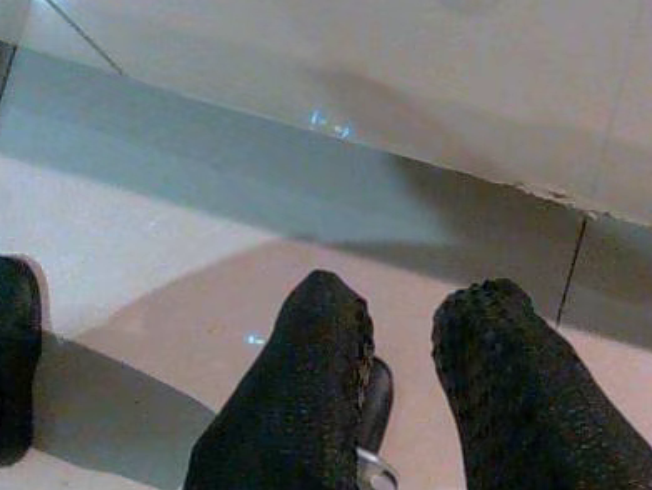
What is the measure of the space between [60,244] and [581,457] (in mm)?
665

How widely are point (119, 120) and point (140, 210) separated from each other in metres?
0.089

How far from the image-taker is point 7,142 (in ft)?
2.192

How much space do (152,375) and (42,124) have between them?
267 mm

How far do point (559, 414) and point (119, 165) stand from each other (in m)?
0.640

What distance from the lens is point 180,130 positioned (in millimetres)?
653

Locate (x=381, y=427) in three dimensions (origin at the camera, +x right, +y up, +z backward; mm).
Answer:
(52, -174, -631)

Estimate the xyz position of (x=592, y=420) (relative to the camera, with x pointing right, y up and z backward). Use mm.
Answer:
(27, -18, -67)

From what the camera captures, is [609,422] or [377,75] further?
[377,75]

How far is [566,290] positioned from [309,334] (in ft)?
1.966

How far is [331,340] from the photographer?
0.081 metres

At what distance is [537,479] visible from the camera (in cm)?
6.5

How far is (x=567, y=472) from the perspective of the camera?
62 millimetres

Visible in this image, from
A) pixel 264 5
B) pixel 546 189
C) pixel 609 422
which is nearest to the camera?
pixel 609 422

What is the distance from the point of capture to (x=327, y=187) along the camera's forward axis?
645 mm

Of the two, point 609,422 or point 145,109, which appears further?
point 145,109

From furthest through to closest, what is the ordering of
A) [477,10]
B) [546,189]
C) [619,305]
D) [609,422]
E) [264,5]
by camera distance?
[619,305], [546,189], [264,5], [477,10], [609,422]

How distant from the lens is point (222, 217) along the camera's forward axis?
2.143 feet

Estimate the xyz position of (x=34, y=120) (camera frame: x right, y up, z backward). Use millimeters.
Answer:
(-284, 121, -665)

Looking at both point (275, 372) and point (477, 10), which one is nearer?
point (275, 372)

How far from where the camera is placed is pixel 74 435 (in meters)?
0.658

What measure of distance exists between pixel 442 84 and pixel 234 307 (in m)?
0.356

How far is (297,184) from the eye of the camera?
2.122 feet
